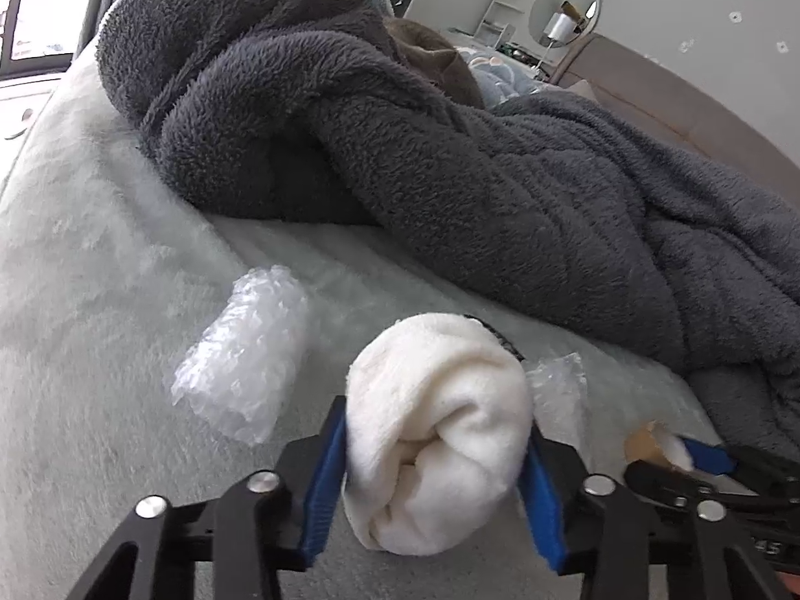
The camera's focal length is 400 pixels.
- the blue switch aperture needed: can't see any blue switch
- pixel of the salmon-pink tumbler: no salmon-pink tumbler visible
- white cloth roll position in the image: column 439, row 433
